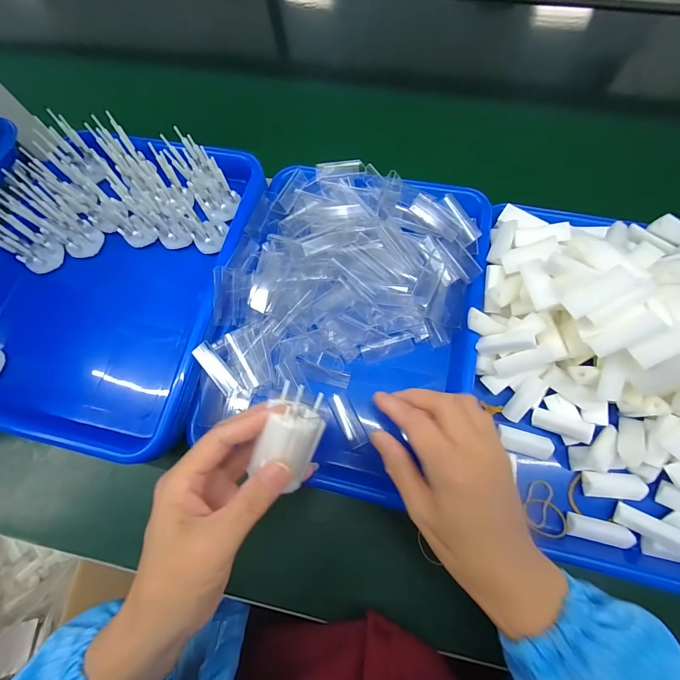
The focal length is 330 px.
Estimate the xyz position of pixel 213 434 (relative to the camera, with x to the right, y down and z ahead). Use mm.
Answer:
(-83, 62, 220)

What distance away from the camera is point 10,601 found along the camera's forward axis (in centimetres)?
65.9

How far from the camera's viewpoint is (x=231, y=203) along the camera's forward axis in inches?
14.40

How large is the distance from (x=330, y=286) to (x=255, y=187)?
143 millimetres

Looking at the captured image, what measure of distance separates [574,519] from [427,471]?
0.168m

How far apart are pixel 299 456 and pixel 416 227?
24.6cm

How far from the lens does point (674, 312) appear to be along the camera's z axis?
25.3 cm

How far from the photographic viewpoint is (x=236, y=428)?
223 mm

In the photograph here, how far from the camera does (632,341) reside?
251 mm

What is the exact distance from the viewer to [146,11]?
143.5 cm

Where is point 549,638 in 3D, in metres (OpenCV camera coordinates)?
(0.119, 0.169, 0.190)

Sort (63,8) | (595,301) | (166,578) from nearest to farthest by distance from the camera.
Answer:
(166,578), (595,301), (63,8)

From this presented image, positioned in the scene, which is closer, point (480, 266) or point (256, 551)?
point (256, 551)

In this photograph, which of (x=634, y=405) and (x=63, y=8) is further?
(x=63, y=8)

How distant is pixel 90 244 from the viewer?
362 mm

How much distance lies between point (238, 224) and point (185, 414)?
196 millimetres

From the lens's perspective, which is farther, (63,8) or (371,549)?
(63,8)

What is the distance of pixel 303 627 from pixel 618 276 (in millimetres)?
374

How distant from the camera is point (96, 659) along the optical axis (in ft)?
0.618

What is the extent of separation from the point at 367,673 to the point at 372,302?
10.91 inches

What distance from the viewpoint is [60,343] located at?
0.394m

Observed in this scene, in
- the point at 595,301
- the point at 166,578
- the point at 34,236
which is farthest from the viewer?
the point at 34,236

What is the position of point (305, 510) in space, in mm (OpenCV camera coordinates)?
(-33, 160, 316)
